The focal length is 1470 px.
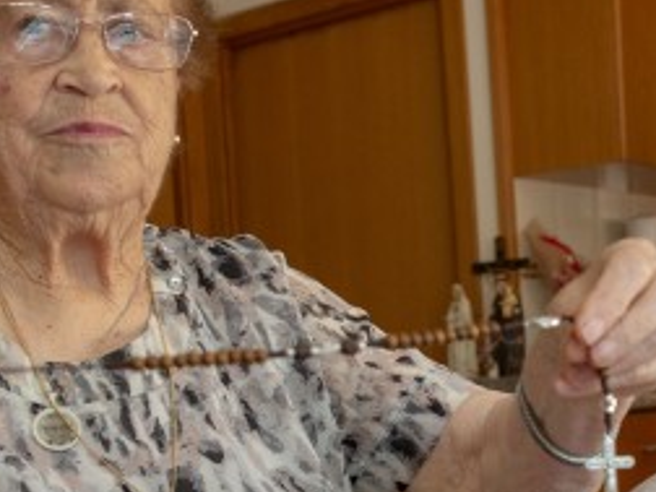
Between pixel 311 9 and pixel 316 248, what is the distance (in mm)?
743

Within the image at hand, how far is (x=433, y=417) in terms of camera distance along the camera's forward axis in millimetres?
1325

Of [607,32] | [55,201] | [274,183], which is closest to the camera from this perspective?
[55,201]

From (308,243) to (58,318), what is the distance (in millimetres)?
3497

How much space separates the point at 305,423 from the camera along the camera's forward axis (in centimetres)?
132

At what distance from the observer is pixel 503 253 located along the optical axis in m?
4.14

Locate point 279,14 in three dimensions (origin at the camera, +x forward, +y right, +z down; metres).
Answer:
(4.69, -0.14, -0.72)

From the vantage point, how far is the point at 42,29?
126 centimetres

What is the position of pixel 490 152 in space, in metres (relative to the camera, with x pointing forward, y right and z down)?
(4.18, 0.46, -0.27)

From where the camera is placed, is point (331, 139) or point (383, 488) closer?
point (383, 488)

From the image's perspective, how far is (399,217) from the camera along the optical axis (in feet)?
14.6

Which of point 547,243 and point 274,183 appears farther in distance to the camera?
point 274,183

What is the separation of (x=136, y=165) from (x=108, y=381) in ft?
0.61

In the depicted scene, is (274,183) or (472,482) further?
(274,183)

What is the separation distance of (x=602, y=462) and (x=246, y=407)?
1.03 ft

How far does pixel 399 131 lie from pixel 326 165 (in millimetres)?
333

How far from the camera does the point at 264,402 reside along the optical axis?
1.28 metres

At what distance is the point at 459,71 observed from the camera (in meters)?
4.22

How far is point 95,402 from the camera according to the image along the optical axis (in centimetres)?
118

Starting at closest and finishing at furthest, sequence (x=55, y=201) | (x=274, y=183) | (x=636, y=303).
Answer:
1. (x=636, y=303)
2. (x=55, y=201)
3. (x=274, y=183)

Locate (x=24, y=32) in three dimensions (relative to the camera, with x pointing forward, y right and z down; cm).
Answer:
(126, -25, -17)

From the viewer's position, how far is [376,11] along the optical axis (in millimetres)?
4472

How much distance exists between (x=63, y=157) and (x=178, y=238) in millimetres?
200
